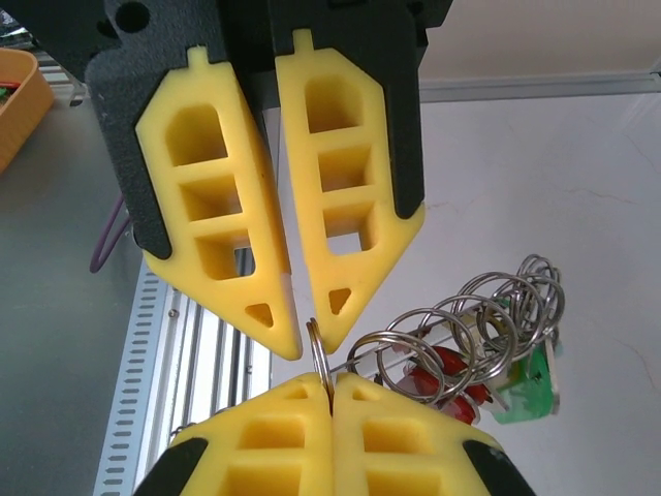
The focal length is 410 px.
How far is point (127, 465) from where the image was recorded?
41.0 cm

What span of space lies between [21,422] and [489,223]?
59.2 cm

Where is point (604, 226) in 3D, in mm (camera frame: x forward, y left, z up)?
(522, -359, 28)

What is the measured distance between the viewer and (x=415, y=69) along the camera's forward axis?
0.252 feet

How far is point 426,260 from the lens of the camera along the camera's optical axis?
509 millimetres

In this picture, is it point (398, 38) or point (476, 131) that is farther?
point (476, 131)

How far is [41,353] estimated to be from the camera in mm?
467

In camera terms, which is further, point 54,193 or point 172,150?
point 54,193

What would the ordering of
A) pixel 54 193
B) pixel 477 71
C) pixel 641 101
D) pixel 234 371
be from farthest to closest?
pixel 477 71 > pixel 641 101 > pixel 54 193 > pixel 234 371

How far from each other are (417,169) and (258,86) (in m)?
0.05

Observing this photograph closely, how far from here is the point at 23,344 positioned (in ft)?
1.55

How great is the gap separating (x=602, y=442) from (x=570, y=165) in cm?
36.1

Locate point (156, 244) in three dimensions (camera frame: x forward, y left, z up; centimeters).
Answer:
(8.0, 3.4, 0.1)

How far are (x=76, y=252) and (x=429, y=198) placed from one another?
0.47 metres

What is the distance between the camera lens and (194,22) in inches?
2.86

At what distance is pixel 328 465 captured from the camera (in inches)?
2.25

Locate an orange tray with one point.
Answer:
(16, 103)

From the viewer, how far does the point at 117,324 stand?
48.2 centimetres
